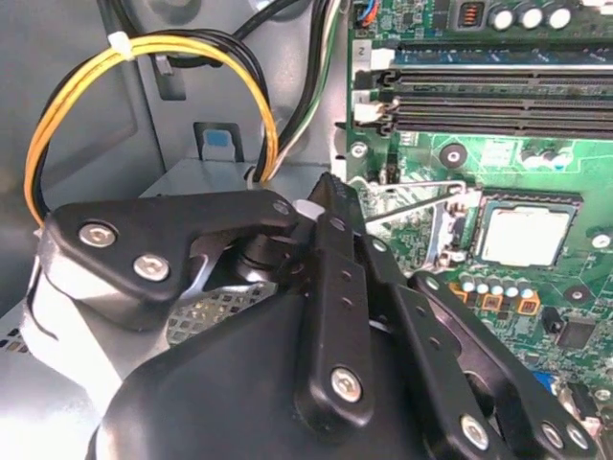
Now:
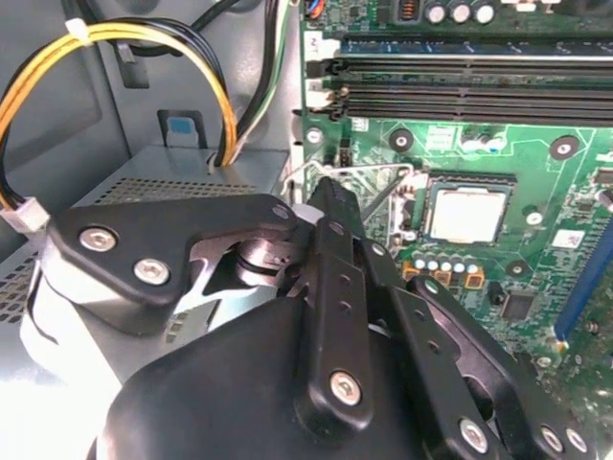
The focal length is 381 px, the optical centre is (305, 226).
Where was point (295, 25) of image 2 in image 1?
[343, 33]
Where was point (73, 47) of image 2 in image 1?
[114, 62]
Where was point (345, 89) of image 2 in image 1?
[395, 101]
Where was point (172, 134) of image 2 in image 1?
[208, 147]
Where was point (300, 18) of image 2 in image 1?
[349, 26]
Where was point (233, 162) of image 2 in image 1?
[272, 177]
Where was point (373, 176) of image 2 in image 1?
[420, 193]
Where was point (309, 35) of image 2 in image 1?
[358, 44]
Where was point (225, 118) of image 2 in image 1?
[267, 132]
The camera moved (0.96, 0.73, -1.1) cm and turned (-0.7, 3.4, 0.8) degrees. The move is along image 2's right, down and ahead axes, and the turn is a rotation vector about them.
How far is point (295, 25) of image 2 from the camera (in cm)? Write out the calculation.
Same point in image 1: (343, 33)
Lens distortion: small
Corrected for the turn = (343, 33) rotated by (0.7, -3.4, -0.8) degrees = (318, 28)
Shift in x = 318 - 295 = 23 px
Pixels from centre = 318 - 305 = 13 px
Depth = (focal length × move right - pixels from centre × move ahead) / shift = (381 × 0.96 - 13 × (-1.1)) / 23 = (365.76 - (-14.3)) / 23 = 380.06 / 23 = 16.5 cm
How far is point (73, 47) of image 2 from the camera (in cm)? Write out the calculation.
Same point in image 1: (114, 62)
Lens distortion: small
Corrected for the turn = (114, 62) rotated by (0.7, -3.4, -0.8) degrees = (81, 54)
Shift in x = 81 - 73 = 8 px, too small to triangulate
Depth ≈ 11.9 cm
